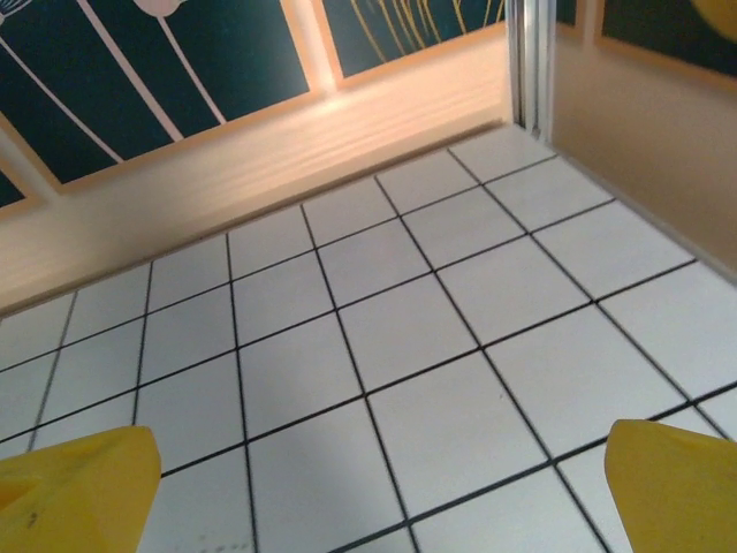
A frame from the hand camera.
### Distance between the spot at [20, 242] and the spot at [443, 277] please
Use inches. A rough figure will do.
approx. 20 in

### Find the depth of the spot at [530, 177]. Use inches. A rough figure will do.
approx. 20 in

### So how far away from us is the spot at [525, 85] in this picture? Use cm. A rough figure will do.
approx. 58 cm

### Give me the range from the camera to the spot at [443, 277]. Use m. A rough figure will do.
approx. 0.43 m

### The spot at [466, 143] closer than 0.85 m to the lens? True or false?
true

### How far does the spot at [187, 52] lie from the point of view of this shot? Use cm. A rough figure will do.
approx. 48 cm

